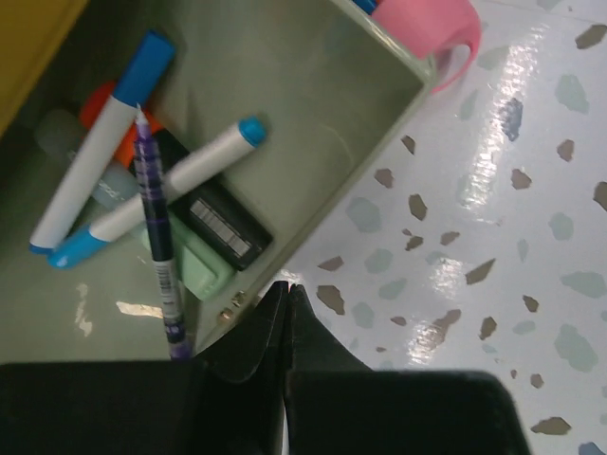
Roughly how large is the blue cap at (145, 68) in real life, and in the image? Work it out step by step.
Actual size ≈ 3.5 cm
Endpoints: (125, 104), (163, 38)
Apparent size = √((163 − 125)² + (104 − 38)²) = 76 px
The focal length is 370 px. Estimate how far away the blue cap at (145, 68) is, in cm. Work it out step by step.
Distance = focal length × actual size ÷ apparent size = 370 × 3.5 ÷ 76 = 17.0 cm
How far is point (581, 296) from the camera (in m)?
0.187
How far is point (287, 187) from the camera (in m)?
0.194
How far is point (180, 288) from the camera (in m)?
0.214
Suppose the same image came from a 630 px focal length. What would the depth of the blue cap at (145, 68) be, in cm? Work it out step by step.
Distance = focal length × actual size ÷ apparent size = 630 × 3.5 ÷ 76 = 29.0 cm
